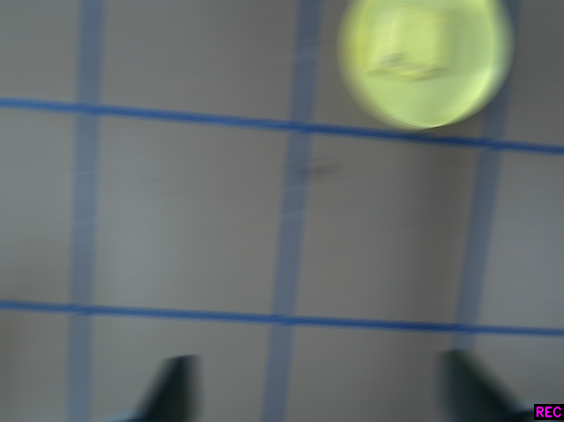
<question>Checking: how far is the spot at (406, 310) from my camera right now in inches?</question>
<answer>20.4 in</answer>
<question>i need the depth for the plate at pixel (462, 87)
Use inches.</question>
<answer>19.1 in</answer>
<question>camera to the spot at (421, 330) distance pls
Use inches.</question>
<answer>20.6 in</answer>
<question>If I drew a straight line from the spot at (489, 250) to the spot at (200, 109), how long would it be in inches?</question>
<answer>15.6 in</answer>
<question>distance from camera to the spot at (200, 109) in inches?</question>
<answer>18.5 in</answer>
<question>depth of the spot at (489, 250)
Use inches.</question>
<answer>20.3 in</answer>
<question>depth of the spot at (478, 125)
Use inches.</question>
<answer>19.5 in</answer>
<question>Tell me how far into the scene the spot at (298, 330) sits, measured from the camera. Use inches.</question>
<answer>20.1 in</answer>
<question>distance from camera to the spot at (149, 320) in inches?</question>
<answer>19.5 in</answer>
